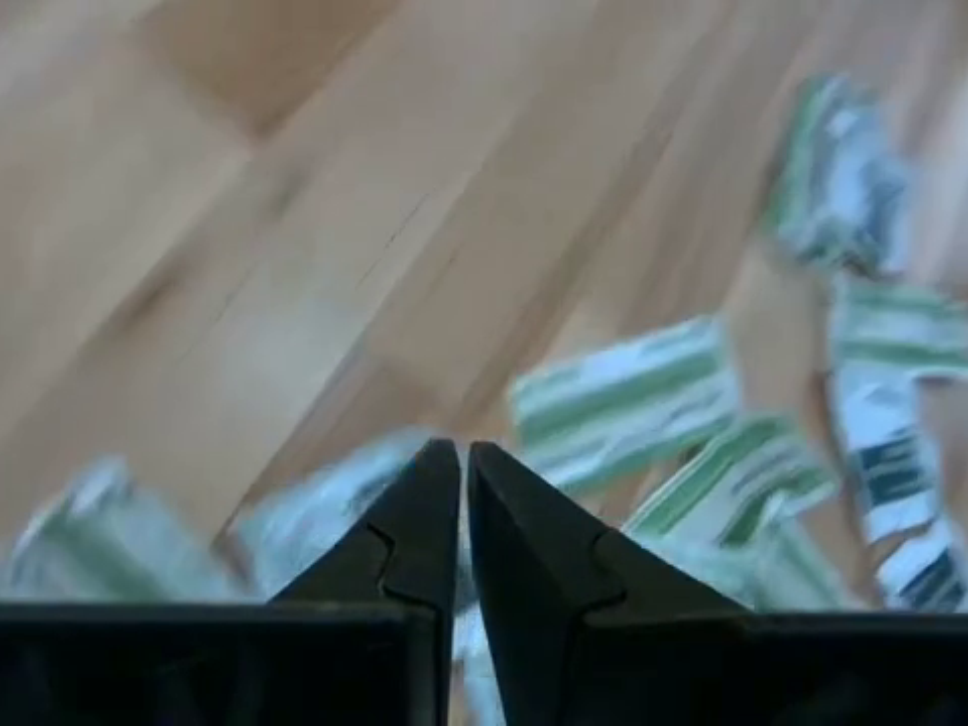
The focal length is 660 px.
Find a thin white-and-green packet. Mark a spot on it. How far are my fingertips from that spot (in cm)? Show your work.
Where the fingertips would meet: at (464, 483), depth ≈ 11.0 cm
Thin white-and-green packet: at (616, 406), depth ≈ 17.8 cm
Forward = object depth - fingertip depth = 17.8 - 11.0 = 6.8 cm
Right of the fingertips ≈ 4.8 cm
Down from the fingertips ≈ -0.9 cm
Distance = sqrt(forward^2 + right^2 + down^2) = sqrt(6.8^2 + 4.8^2 + (-0.9)^2) = 8.4 cm
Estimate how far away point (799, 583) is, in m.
0.193
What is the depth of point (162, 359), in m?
0.134
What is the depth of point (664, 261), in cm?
19.9
